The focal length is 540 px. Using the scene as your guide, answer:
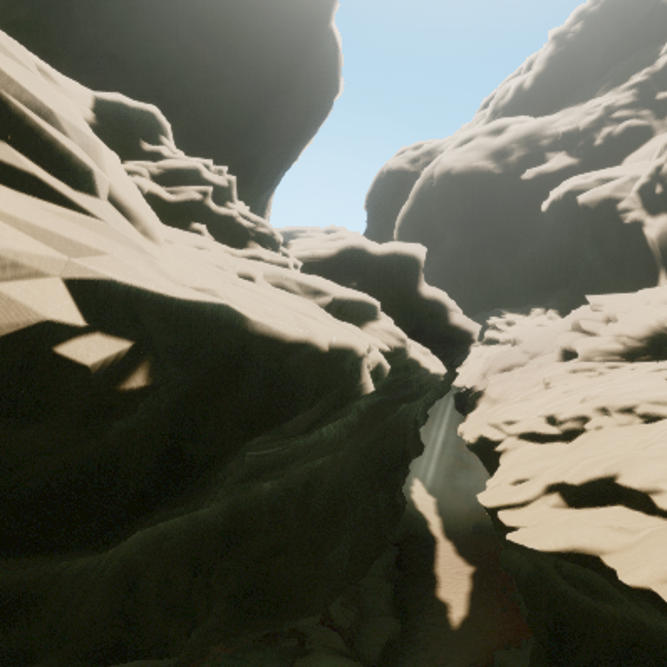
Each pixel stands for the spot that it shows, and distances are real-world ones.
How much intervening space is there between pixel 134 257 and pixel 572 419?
1338 cm

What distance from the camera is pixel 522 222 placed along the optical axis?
5785cm

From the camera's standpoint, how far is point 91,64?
32.7 m

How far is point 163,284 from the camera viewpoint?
480cm

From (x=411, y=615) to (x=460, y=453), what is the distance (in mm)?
22292

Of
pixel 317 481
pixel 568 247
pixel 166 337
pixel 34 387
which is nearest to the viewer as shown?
pixel 34 387

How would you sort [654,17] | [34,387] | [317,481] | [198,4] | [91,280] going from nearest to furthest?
[34,387], [91,280], [317,481], [198,4], [654,17]

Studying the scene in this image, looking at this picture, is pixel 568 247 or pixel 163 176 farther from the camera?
pixel 568 247

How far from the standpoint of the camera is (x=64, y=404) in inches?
147

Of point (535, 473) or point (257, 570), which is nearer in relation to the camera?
point (535, 473)

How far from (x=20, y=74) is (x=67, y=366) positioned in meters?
2.80

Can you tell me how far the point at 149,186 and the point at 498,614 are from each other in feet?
77.6

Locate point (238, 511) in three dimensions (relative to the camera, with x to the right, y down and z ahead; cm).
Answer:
(-202, 395, 1273)

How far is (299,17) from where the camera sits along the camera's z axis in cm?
3470

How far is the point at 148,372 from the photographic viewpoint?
14.1ft

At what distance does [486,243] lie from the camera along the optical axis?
61.8 meters

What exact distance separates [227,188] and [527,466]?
1015 cm

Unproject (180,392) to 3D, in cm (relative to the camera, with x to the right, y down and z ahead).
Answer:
(-134, 51, 511)

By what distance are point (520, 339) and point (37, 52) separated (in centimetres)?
3325

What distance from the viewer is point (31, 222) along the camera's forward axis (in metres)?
4.00

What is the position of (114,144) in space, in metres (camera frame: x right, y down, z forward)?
(-4.88, -4.34, 12.73)

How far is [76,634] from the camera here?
29.5ft
